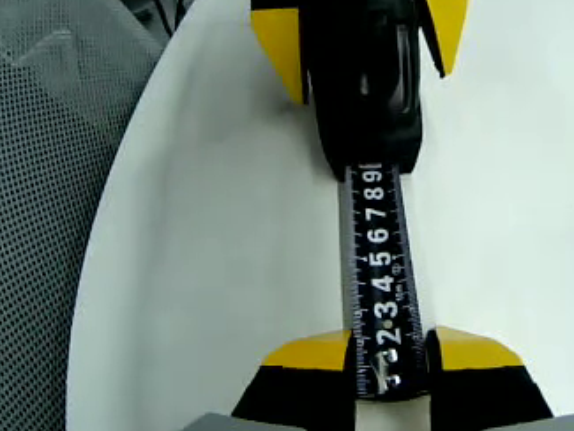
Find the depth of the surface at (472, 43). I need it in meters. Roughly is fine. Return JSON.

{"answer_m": 0.20}

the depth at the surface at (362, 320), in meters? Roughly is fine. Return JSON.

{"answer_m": 0.13}

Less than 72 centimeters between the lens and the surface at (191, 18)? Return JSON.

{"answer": true}

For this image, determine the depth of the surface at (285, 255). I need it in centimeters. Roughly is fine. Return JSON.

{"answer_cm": 16}

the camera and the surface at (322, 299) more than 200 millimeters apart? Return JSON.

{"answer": false}

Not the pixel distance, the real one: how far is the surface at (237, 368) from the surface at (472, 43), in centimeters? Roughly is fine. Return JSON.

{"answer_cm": 23}

